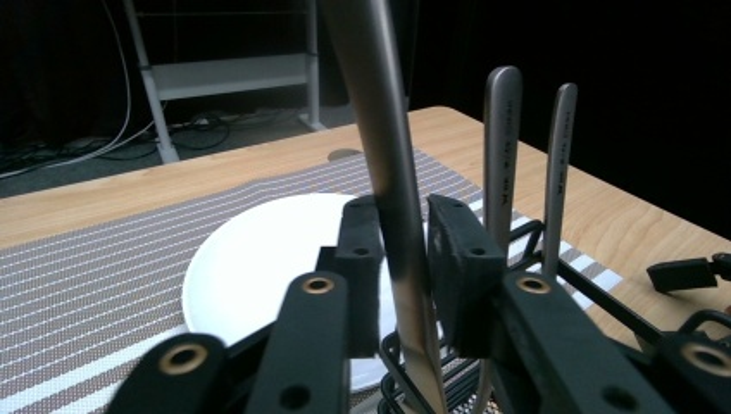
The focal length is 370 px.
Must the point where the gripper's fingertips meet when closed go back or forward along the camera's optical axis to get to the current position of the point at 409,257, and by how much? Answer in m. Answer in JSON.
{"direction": "back", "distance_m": 0.019}

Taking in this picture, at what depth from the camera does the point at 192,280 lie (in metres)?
0.27

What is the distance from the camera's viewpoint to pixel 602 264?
13.39 inches

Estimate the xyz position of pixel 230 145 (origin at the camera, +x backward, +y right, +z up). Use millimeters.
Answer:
(-1782, -641, 291)

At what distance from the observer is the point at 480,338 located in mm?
77

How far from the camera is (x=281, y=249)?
32.0 centimetres

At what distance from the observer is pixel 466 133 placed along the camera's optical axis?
0.56 metres

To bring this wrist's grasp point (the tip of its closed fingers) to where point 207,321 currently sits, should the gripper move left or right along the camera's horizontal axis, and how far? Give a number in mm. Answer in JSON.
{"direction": "left", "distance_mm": 115}

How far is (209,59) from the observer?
5.841ft

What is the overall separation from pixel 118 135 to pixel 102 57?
348mm

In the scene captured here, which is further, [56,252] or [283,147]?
[283,147]

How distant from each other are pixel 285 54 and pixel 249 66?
185 mm

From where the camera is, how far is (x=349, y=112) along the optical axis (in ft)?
7.29

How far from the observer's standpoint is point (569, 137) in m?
0.13

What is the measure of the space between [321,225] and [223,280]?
101mm

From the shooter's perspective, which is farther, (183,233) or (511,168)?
(183,233)

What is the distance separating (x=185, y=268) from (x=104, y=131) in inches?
72.33

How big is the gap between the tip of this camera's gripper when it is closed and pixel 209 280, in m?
0.21

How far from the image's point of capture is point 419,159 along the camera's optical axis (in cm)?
47.7

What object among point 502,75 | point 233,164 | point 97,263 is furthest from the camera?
point 233,164

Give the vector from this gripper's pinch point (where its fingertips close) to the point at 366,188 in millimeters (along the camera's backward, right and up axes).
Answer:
(-302, -9, 26)

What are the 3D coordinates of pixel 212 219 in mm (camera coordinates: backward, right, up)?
(-354, -144, -13)

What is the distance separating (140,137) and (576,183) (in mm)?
1901

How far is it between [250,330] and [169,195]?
203mm

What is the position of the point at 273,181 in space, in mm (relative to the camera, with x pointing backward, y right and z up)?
(-413, -101, 27)

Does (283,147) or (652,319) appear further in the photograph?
(283,147)

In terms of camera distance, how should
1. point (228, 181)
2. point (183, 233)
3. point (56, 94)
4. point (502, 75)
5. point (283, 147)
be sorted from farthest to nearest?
point (56, 94) → point (283, 147) → point (228, 181) → point (183, 233) → point (502, 75)
